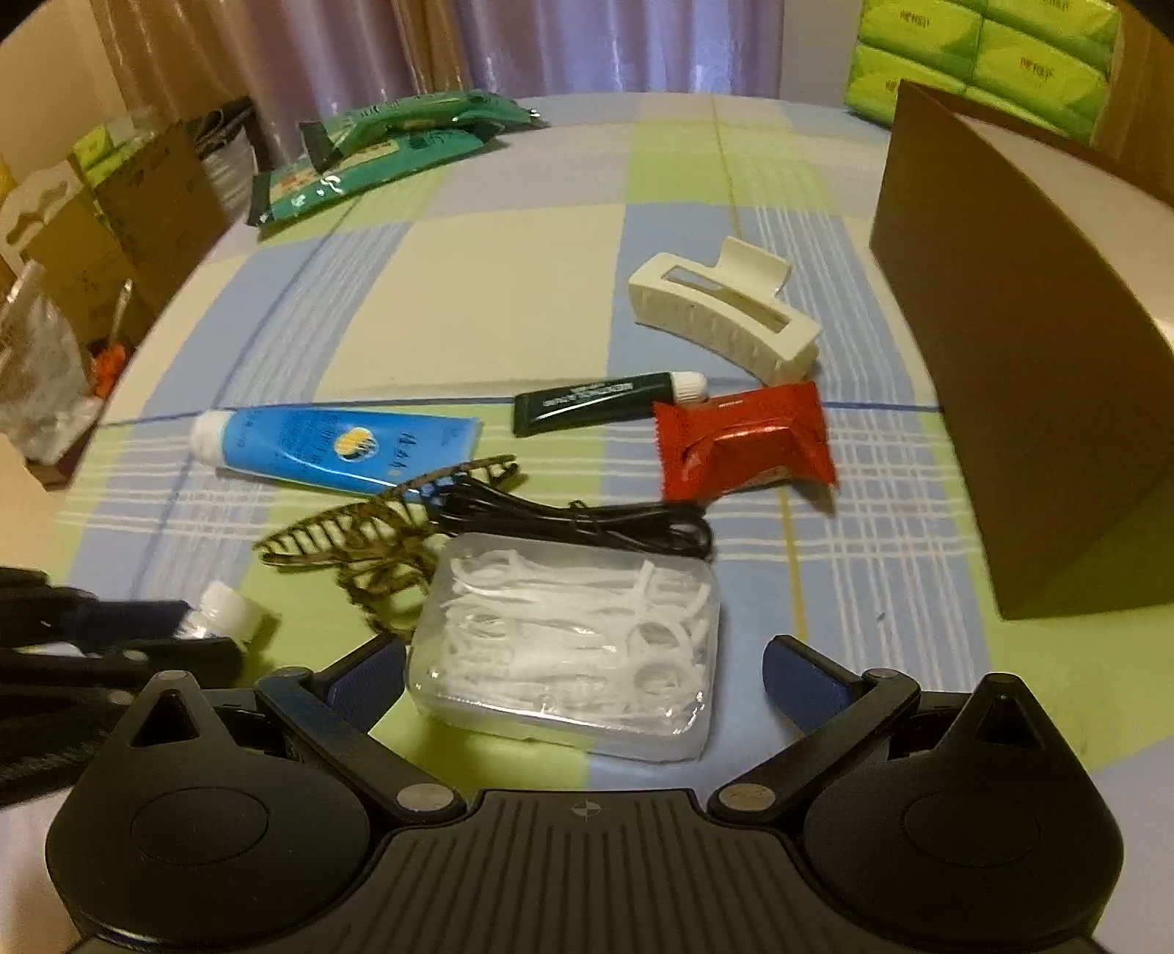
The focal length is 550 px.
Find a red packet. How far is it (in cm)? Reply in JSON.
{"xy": [756, 439], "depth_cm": 18.3}
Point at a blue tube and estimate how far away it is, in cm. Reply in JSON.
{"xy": [336, 448], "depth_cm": 21.7}
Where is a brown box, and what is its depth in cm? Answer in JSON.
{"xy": [1033, 442], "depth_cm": 14.3}
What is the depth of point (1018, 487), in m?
0.154
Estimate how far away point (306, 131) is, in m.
0.389
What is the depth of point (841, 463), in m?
0.206
